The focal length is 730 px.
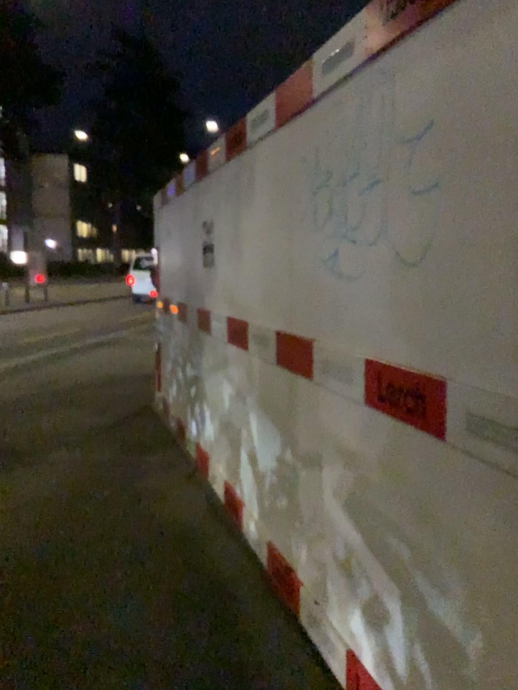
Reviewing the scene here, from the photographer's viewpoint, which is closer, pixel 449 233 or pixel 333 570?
pixel 449 233

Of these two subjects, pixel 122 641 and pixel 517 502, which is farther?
pixel 122 641

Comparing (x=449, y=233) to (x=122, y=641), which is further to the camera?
(x=122, y=641)

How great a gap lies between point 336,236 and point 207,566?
176cm

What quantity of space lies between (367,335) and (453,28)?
91 cm

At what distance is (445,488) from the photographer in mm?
1754

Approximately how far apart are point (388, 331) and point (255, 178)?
65.5 inches

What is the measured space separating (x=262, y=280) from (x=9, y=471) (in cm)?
262

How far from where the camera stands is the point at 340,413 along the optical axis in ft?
8.10

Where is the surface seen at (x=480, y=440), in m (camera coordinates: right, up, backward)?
(0.48, -0.21, -1.57)

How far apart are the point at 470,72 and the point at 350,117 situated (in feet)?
2.38

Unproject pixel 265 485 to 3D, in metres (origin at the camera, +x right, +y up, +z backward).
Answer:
(0.03, -0.67, -3.48)

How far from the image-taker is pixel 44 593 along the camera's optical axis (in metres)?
3.15

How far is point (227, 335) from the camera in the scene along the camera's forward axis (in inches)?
163

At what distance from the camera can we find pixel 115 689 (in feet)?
8.04

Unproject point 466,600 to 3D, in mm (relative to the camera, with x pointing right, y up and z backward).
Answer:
(477, -587, -1667)

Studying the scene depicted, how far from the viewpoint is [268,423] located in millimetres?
3394

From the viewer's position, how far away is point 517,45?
1393 millimetres

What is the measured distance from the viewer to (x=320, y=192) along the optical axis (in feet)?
8.48

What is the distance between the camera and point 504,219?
1.46 meters

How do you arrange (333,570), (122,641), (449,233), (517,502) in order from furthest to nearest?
(122,641)
(333,570)
(449,233)
(517,502)

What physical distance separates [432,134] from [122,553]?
2.61 meters

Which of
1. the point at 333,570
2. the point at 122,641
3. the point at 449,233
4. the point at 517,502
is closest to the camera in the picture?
the point at 517,502
